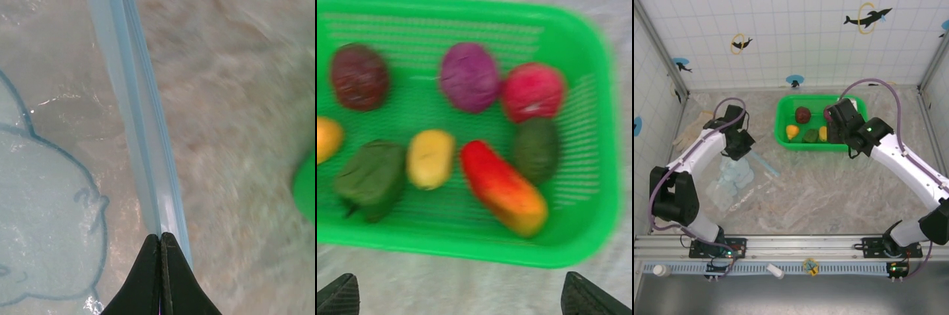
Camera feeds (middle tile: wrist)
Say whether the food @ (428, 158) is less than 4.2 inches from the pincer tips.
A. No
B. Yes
A
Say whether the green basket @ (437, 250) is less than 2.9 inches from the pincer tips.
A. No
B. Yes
A
